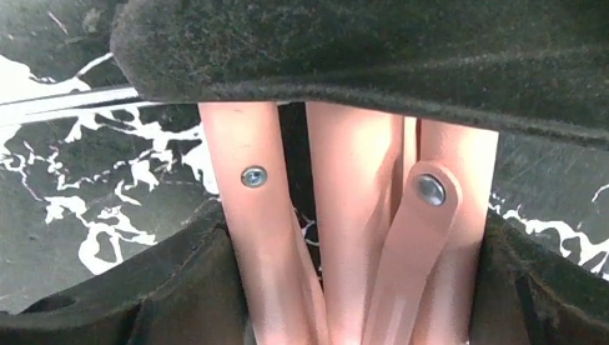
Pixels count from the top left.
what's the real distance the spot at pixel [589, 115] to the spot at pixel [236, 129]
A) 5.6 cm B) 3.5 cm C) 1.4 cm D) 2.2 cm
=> A) 5.6 cm
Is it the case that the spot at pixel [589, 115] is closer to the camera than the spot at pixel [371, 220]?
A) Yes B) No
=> A) Yes
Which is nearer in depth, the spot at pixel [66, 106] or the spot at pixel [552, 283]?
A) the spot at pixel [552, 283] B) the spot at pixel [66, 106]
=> A) the spot at pixel [552, 283]
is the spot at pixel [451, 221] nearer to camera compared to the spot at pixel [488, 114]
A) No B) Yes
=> A) No
